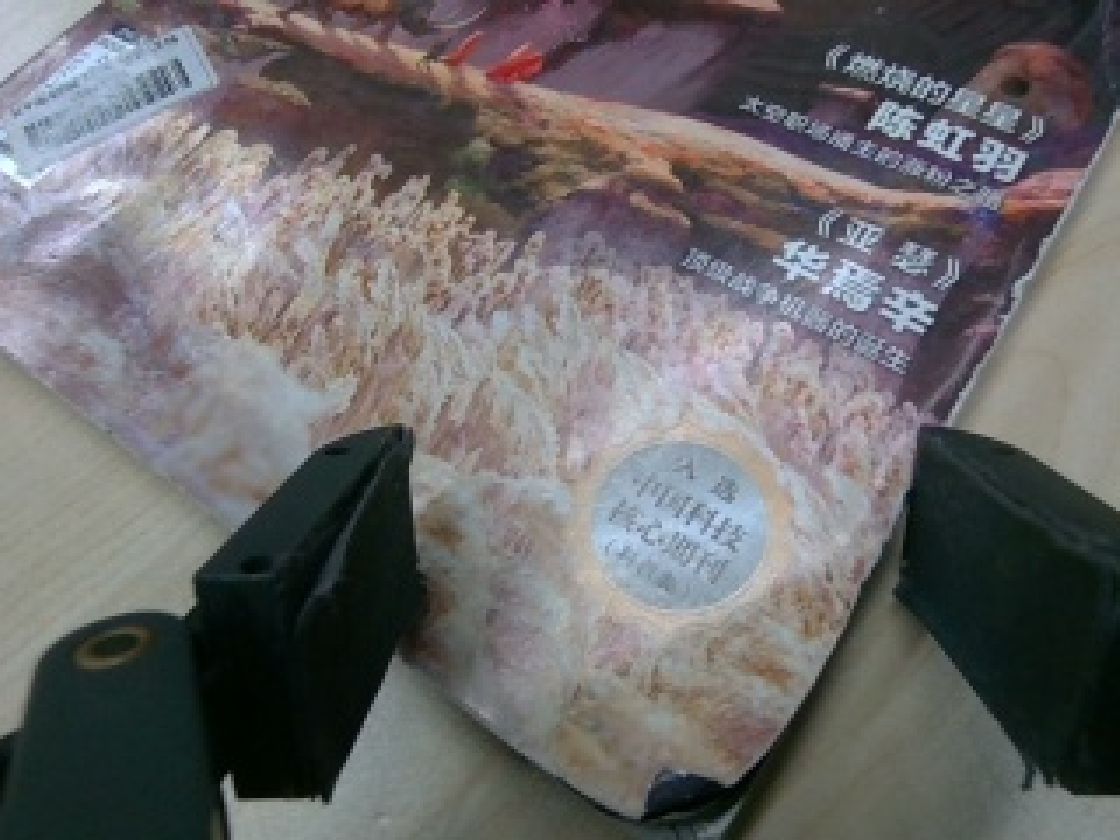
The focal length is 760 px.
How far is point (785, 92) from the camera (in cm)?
13.7
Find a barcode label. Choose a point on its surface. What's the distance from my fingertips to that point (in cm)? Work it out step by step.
Where the fingertips would meet: pixel (666, 471), depth ~ 11.4 cm
Barcode label: pixel (96, 96), depth ~ 15.8 cm
Forward = object depth - fingertip depth = 15.8 - 11.4 = 4.4 cm
Right of the fingertips ~ -11.6 cm
Down from the fingertips ~ -7.6 cm
Total distance = sqrt(forward**2 + right**2 + down**2) = sqrt(4.4**2 + (-11.6)**2 + (-7.6)**2) = 14.5 cm
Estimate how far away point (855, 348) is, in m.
0.118
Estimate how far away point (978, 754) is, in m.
0.098
